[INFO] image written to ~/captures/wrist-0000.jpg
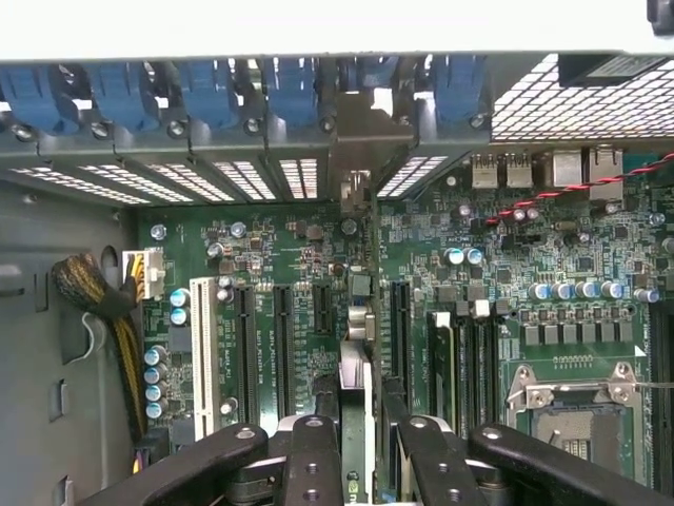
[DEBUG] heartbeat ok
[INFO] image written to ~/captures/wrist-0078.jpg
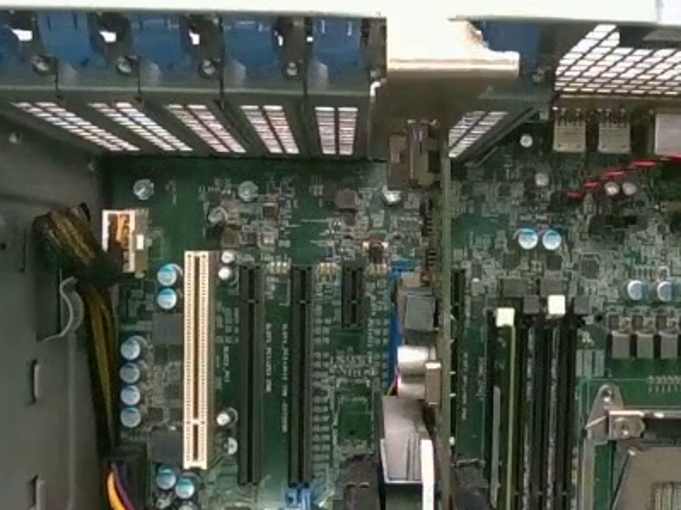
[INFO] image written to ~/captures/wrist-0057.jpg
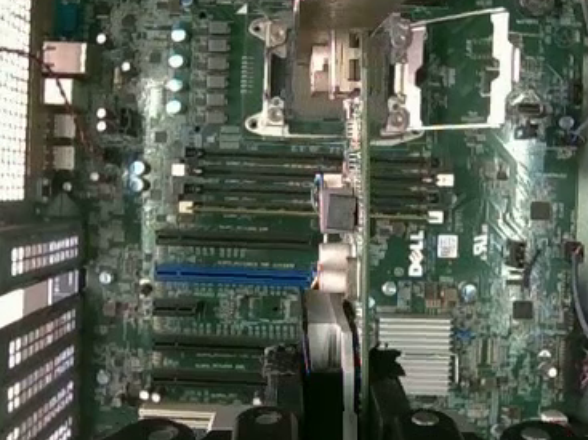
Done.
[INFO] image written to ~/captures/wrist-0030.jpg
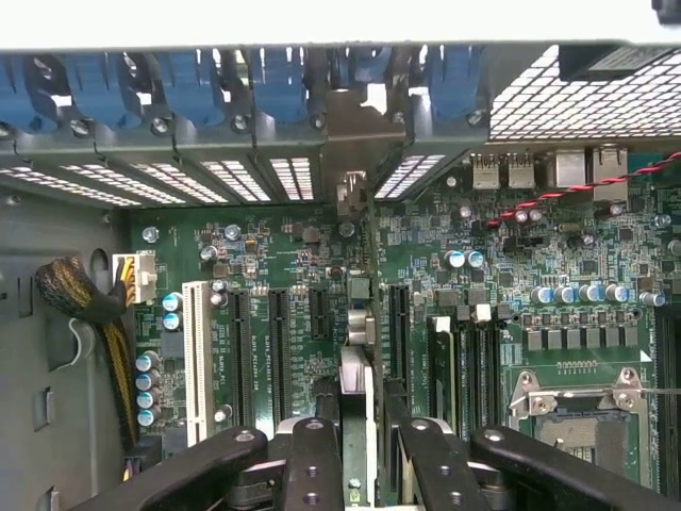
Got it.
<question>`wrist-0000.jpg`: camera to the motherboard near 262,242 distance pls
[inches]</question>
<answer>About 8.6 in.</answer>
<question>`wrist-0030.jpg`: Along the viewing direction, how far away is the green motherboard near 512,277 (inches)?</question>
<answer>The green motherboard near 512,277 sits about 8.6 in away.</answer>
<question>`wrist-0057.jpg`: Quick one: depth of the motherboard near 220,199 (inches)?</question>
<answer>About 14.3 in from the camera.</answer>
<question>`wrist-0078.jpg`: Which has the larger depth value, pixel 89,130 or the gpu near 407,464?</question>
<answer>That would be pixel 89,130.</answer>
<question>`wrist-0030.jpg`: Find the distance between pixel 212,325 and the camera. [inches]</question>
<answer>8.4 in or so.</answer>
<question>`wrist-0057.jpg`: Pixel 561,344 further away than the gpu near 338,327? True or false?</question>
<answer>True.</answer>
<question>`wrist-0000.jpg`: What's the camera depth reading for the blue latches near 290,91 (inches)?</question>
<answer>The camera is 3.9 in from the blue latches near 290,91.</answer>
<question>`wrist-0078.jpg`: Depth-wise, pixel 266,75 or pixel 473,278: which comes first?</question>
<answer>The nearer one is pixel 266,75.</answer>
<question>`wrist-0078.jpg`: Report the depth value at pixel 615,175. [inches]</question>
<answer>9.5 in, roughly.</answer>
